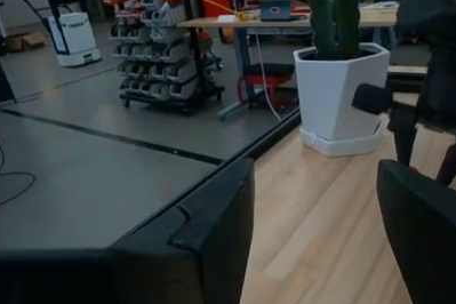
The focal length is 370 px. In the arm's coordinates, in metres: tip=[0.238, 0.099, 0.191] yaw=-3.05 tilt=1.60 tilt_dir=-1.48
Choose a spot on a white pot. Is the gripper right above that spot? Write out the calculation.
White pot: at (341, 129)
Spot straight below the gripper: below the picture
Error right in the picture ≈ 0.057 m
Error up in the picture ≈ 0.391 m
Picture right, in the arm's axes = (cos(yaw), sin(yaw)) = (cos(-3.05), sin(-3.05)) = (-0.996, -0.091)
Picture up, in the arm's axes = (-sin(yaw), cos(yaw)) = (0.091, -0.996)
Move = error right · picture right + error up · picture up = 0.057 · (-0.996, -0.091) + 0.391 · (0.091, -0.996) = (-0.021, -0.395) m
Target = tip + move = (0.238, 0.099) + (-0.021, -0.395) = (0.217, -0.296) m
Distance to move = √((-0.021)² + (-0.395)²) = 0.396 m
Lined up (within 0.02 m)? 0.396 ≥ 0.02, so no
